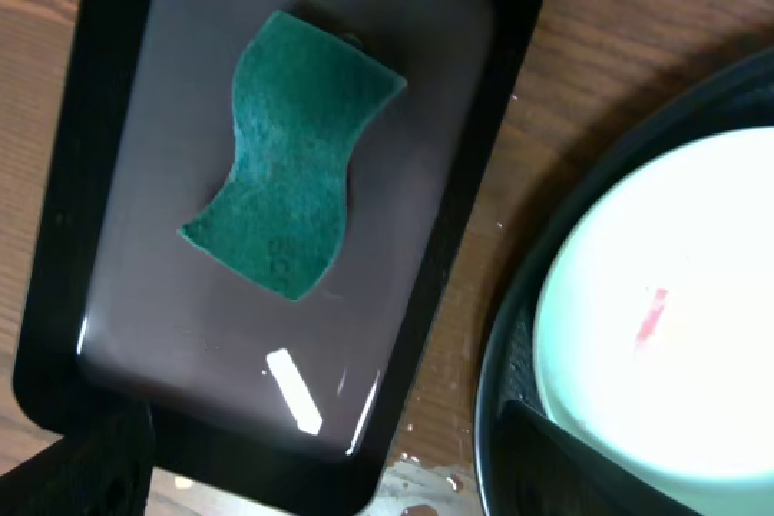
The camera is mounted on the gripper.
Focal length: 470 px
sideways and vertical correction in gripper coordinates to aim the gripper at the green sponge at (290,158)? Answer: It's 1.4cm to the left and 2.1cm up in the gripper's frame.
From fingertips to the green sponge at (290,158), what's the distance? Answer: Around 13.9cm, I'd say.
